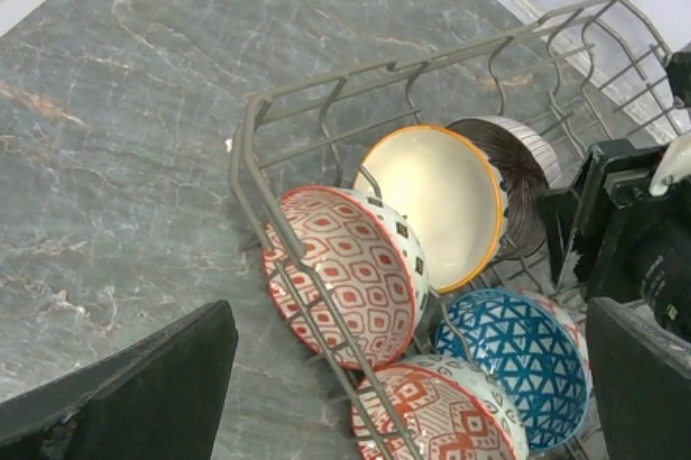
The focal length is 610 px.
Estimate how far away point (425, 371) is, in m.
0.336
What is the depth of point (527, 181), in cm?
42.6
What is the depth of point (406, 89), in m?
0.524
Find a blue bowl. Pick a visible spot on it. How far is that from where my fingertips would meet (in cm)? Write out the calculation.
Where the fingertips would meet: pixel (406, 314), depth ≈ 14.9 cm
Blue bowl: pixel (512, 337), depth ≈ 39.2 cm
Forward = object depth - fingertip depth = 39.2 - 14.9 = 24.3 cm
Right of the fingertips ≈ 6.4 cm
Down from the fingertips ≈ 4.6 cm
Total distance = √(forward² + right² + down²) = √(24.3² + 6.4² + 4.6²) = 25.5 cm
